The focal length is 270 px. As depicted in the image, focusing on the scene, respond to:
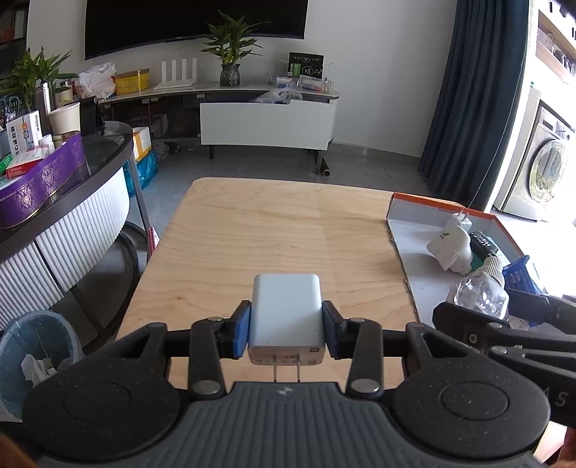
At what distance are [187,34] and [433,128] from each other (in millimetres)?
1540

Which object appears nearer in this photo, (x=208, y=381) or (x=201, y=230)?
(x=208, y=381)

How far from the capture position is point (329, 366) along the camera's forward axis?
0.222 metres

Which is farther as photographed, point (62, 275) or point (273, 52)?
point (273, 52)

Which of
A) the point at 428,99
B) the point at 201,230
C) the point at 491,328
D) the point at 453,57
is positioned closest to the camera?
the point at 491,328

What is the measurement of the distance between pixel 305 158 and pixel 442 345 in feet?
5.106

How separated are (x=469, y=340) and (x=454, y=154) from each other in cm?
145.1

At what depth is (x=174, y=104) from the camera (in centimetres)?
126.6

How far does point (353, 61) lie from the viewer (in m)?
1.252

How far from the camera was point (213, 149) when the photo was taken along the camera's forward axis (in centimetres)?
152.6

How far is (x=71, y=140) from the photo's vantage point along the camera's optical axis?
0.327 m

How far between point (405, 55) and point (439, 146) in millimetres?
595

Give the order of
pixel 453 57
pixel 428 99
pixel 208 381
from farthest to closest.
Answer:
pixel 428 99, pixel 453 57, pixel 208 381

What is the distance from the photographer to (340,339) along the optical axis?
101mm

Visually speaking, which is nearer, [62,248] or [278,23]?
[62,248]

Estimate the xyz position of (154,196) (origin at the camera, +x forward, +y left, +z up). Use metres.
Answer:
(1.106, 0.604, 0.226)

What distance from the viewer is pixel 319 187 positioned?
47.8 cm

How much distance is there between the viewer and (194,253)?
31.9cm

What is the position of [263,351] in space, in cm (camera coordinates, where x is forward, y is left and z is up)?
(11.8, 1.1, -4.9)

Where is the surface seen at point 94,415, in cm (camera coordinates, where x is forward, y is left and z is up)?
(4.0, 4.4, -3.9)

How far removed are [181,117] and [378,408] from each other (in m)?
1.577

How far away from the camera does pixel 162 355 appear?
7.8cm

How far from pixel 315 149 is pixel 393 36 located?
0.917m
